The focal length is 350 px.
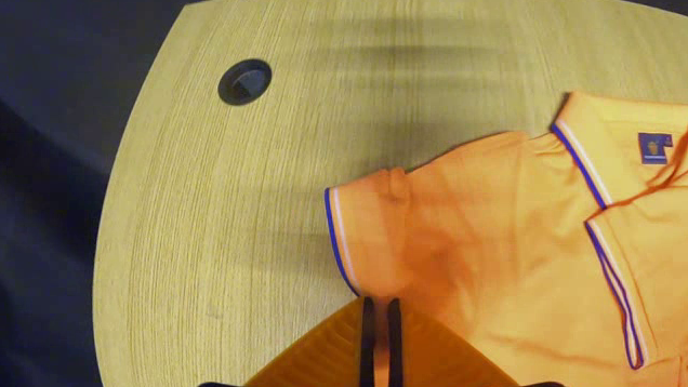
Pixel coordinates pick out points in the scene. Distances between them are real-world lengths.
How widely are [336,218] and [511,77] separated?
0.201 metres

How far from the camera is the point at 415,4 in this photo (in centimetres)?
29.4

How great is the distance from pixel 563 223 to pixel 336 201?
16.0 cm

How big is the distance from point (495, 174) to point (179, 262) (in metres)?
0.271

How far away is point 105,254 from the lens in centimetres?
29.4

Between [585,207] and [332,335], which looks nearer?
[332,335]

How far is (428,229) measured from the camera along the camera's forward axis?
21.8cm

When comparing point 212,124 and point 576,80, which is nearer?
point 576,80

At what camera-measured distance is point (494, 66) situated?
258 millimetres

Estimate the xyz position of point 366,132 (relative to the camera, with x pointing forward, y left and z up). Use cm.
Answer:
(27.0, -1.7, 5.5)

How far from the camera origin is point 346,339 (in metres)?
0.118

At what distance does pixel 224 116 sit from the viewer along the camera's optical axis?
0.306 meters

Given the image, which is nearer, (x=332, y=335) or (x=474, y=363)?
(x=474, y=363)

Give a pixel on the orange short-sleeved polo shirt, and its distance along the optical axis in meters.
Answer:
(541, 268), 0.203 meters

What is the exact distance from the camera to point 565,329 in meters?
0.188

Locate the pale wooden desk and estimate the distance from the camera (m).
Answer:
(250, 236), 0.269 m

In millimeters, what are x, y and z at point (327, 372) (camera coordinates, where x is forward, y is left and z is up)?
(95, 7, -63)

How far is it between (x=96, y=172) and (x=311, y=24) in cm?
51.0

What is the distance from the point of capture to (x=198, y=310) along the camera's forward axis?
26.3cm
